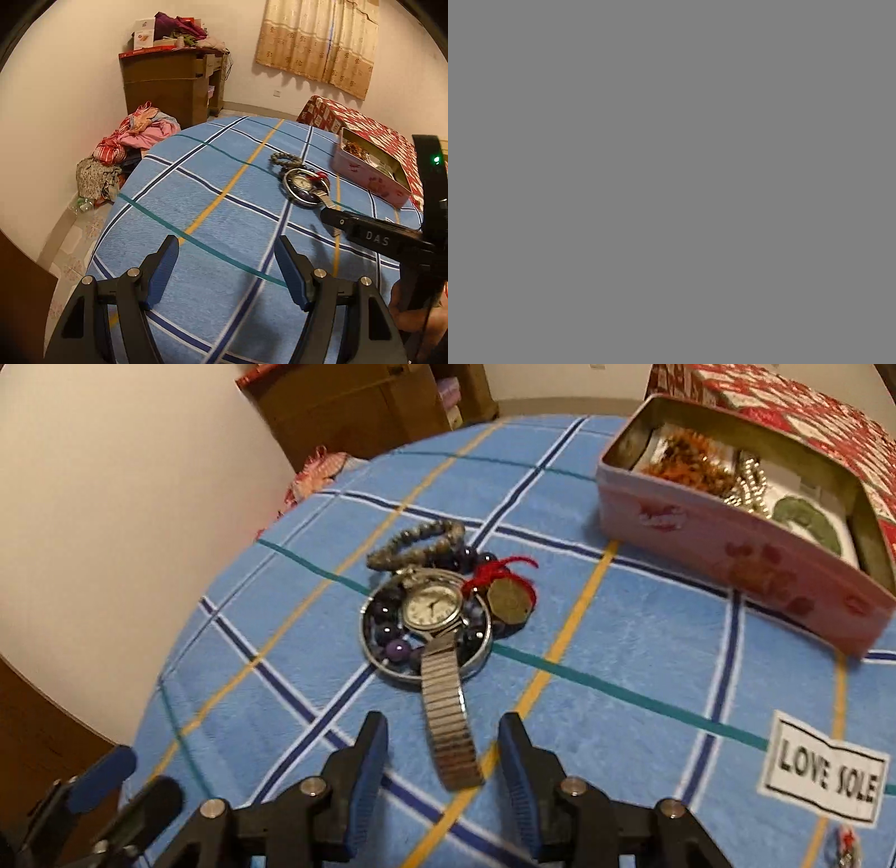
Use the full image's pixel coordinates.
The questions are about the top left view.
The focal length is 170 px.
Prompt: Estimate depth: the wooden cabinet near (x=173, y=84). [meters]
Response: 0.922m

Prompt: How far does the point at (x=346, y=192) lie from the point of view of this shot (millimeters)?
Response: 243mm

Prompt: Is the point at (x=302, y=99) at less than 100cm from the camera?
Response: no

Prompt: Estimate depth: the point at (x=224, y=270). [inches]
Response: 5.5in

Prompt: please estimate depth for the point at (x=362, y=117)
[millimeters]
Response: 888mm

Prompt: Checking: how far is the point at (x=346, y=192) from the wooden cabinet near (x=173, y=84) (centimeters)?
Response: 112.1cm

